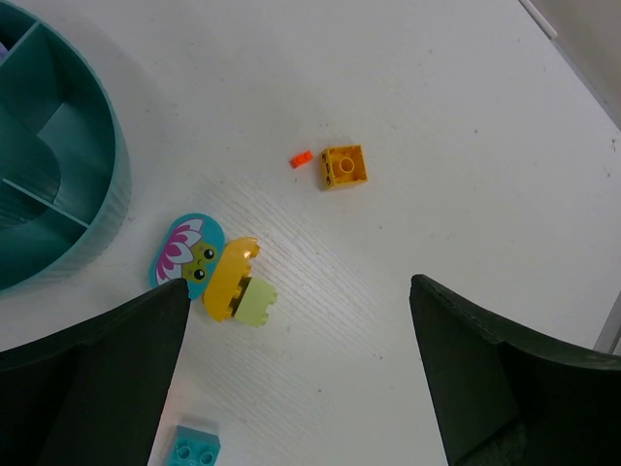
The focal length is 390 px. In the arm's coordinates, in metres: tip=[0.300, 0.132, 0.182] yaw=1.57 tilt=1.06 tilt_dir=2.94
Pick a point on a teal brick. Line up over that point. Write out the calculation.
Teal brick: at (198, 448)
Going straight down, the gripper lands at: (243, 290)
Gap right in the picture ≈ -0.027 m
Gap up in the picture ≈ -0.106 m
Picture right, in the arm's axes = (cos(yaw), sin(yaw)) = (cos(1.57), sin(1.57)) = (0.001, 1.000)
Picture up, in the arm's axes = (-sin(yaw), cos(yaw)) = (-1.000, 0.001)
Move = gap right · picture right + gap up · picture up = -0.027 · (0.001, 1.000) + (-0.106) · (-1.000, 0.001) = (0.106, -0.027) m
Target = tip + move = (0.300, 0.132) + (0.106, -0.027) = (0.406, 0.105) m
Distance to move = √(0.106² + (-0.027)²) = 0.109 m
Lined up before the move (within 0.02 m)? 0.109 ≥ 0.02, so no
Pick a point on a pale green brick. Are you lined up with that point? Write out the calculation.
Pale green brick: at (257, 301)
Going straight down, the gripper lands at: (243, 290)
Gap right in the picture ≈ 0.010 m
Gap up in the picture ≈ -0.008 m
Picture right, in the arm's axes = (cos(yaw), sin(yaw)) = (cos(1.57), sin(1.57)) = (0.001, 1.000)
Picture up, in the arm's axes = (-sin(yaw), cos(yaw)) = (-1.000, 0.001)
Move = gap right · picture right + gap up · picture up = 0.010 · (0.001, 1.000) + (-0.008) · (-1.000, 0.001) = (0.008, 0.010) m
Target = tip + move = (0.300, 0.132) + (0.008, 0.010) = (0.308, 0.142) m
Distance to move = √(0.008² + 0.010²) = 0.013 m
Lined up (within 0.02 m)? 0.013 < 0.02, so yes
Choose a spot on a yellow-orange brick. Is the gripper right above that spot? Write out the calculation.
Yellow-orange brick: at (344, 167)
Going straight down, the gripper lands at: (243, 290)
Gap right in the picture ≈ 0.085 m
Gap up in the picture ≈ 0.101 m
Picture right, in the arm's axes = (cos(yaw), sin(yaw)) = (cos(1.57), sin(1.57)) = (0.001, 1.000)
Picture up, in the arm's axes = (-sin(yaw), cos(yaw)) = (-1.000, 0.001)
Move = gap right · picture right + gap up · picture up = 0.085 · (0.001, 1.000) + 0.101 · (-1.000, 0.001) = (-0.101, 0.085) m
Target = tip + move = (0.300, 0.132) + (-0.101, 0.085) = (0.199, 0.217) m
Distance to move = √((-0.101)² + 0.085²) = 0.132 m
Lined up (within 0.02 m)? 0.132 ≥ 0.02, so no
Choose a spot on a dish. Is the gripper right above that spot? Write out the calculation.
Dish: at (97, 193)
Going straight down, the gripper lands at: (243, 290)
Gap right in the picture ≈ -0.097 m
Gap up in the picture ≈ 0.063 m
Picture right, in the arm's axes = (cos(yaw), sin(yaw)) = (cos(1.57), sin(1.57)) = (0.001, 1.000)
Picture up, in the arm's axes = (-sin(yaw), cos(yaw)) = (-1.000, 0.001)
Move = gap right · picture right + gap up · picture up = -0.097 · (0.001, 1.000) + 0.063 · (-1.000, 0.001) = (-0.063, -0.097) m
Target = tip + move = (0.300, 0.132) + (-0.063, -0.097) = (0.237, 0.035) m
Distance to move = √((-0.063)² + (-0.097)²) = 0.116 m
Lined up (within 0.02 m)? 0.116 ≥ 0.02, so no
